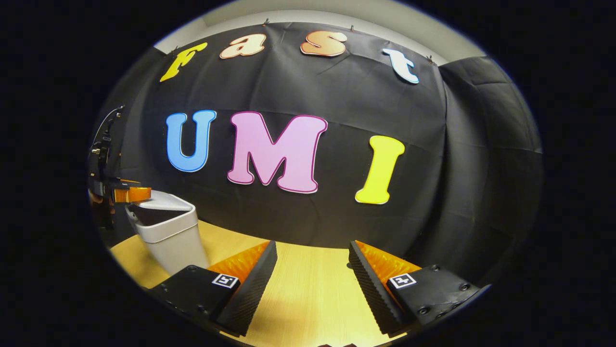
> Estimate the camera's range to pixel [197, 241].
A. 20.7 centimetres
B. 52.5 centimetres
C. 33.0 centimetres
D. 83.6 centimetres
C. 33.0 centimetres
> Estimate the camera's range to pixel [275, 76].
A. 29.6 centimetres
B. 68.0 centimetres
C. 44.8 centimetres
C. 44.8 centimetres
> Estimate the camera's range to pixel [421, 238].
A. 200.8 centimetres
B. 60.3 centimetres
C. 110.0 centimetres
B. 60.3 centimetres
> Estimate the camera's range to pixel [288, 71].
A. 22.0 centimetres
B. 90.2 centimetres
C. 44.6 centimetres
C. 44.6 centimetres
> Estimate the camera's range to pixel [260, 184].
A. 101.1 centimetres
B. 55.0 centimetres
B. 55.0 centimetres
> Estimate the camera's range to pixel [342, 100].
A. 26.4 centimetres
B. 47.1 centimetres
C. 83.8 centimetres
B. 47.1 centimetres
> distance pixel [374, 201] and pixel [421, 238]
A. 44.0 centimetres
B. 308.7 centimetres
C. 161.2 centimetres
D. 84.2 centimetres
A. 44.0 centimetres
